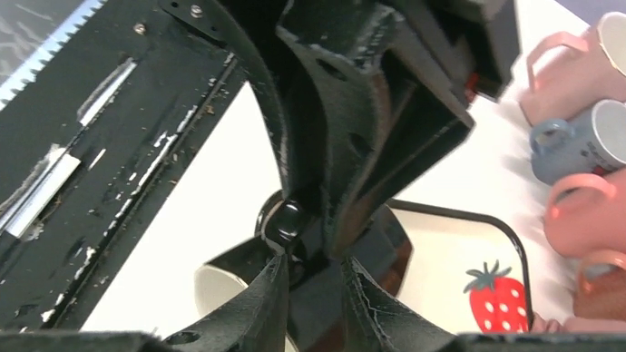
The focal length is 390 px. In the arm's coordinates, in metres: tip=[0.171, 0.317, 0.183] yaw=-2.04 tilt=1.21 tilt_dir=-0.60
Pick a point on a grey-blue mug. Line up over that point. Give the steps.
Grey-blue mug: pixel (593, 144)
Spot straight below the gripper: (244, 302)
Error right in the image: about 0.298 m
Error up in the image: about 0.144 m
Image right, in the arm's axes = (cos(yaw), sin(yaw)) = (cos(-2.04), sin(-2.04)) = (-0.452, -0.892)
Image up, in the arm's axes = (-sin(yaw), cos(yaw)) = (0.892, -0.452)
Move = error right * image right + error up * image up = 0.298 * (-0.452, -0.892) + 0.144 * (0.892, -0.452) = (-0.006, -0.331) m
New position = tip + move = (0.171, 0.317) + (-0.006, -0.331) = (0.165, -0.014) m
Length of the move = sqrt((-0.006)^2 + (-0.331)^2) = 0.331 m
Lined up before moving (within 0.02 m)? 0.331 >= 0.02, so no
